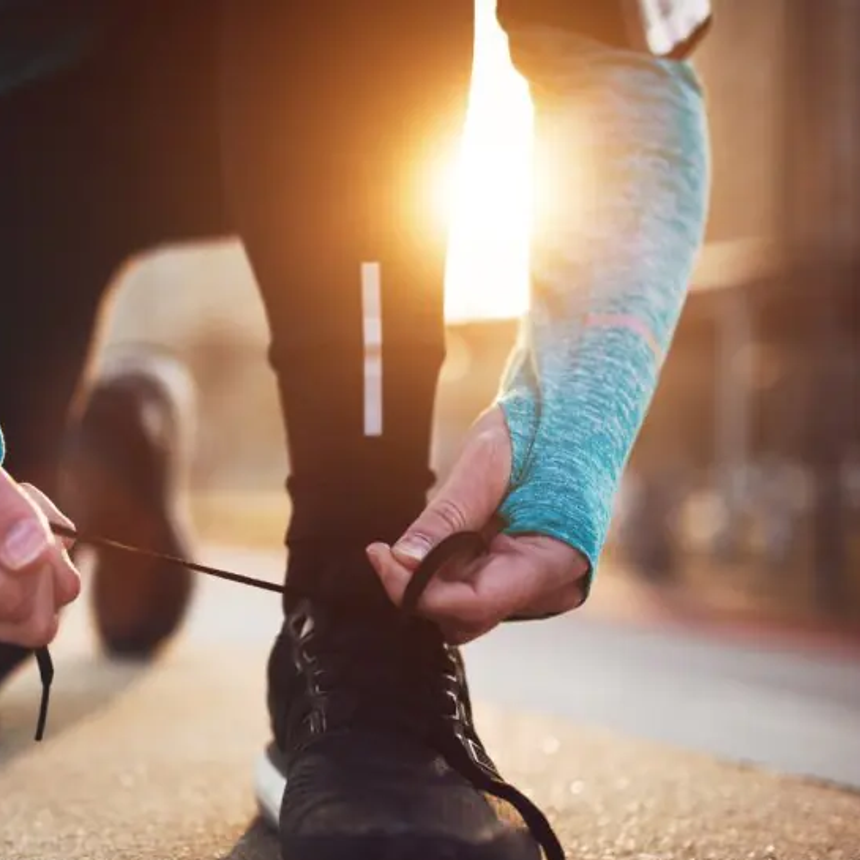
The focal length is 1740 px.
### Looking at this photo, is the black sneaker @ x=134, y=496 or the white reflective stripe @ x=373, y=349 farther from where the picture was taken?
the black sneaker

### real length of the black sneaker @ x=134, y=496 in feet?
roughly 1 foot

